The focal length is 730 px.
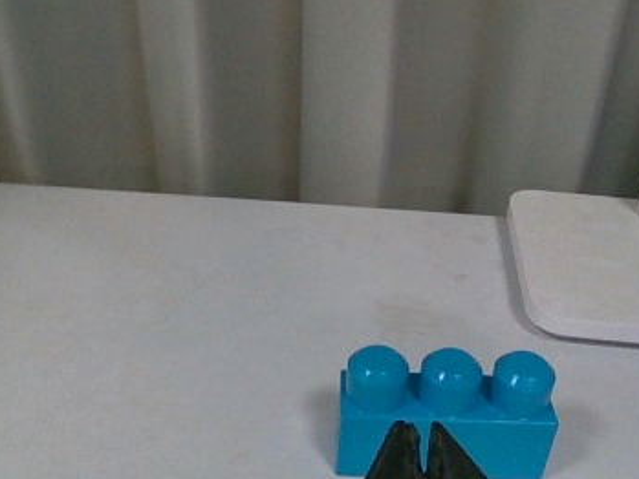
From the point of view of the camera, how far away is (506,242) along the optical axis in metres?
0.525

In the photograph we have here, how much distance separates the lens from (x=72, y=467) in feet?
1.086

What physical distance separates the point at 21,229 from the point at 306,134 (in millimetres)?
234

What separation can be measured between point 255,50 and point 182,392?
1.047 feet

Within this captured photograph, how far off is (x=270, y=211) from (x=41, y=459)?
26.7 cm

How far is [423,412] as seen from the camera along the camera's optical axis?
308mm

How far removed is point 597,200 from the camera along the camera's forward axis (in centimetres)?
54.5

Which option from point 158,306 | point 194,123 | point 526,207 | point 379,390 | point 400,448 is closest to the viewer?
point 400,448

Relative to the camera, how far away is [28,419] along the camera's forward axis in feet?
1.169

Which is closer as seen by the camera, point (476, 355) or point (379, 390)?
point (379, 390)

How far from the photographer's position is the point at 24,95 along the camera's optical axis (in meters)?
0.588

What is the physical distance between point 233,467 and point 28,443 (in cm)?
10.0

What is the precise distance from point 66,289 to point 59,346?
5.7 cm

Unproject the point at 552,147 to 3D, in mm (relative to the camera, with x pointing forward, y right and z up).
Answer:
(583, 184, 72)

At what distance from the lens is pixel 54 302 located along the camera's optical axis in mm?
442

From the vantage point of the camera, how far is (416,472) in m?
0.083

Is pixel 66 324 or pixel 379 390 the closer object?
pixel 379 390

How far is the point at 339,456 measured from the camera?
1.052ft

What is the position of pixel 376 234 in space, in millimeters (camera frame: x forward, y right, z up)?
(526, 41, 2)

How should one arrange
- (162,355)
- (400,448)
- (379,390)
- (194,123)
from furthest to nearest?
1. (194,123)
2. (162,355)
3. (379,390)
4. (400,448)

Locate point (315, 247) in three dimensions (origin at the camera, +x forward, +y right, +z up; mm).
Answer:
(508, -2, -7)

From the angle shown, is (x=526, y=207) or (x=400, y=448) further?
(x=526, y=207)

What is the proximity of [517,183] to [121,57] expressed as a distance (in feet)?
1.110
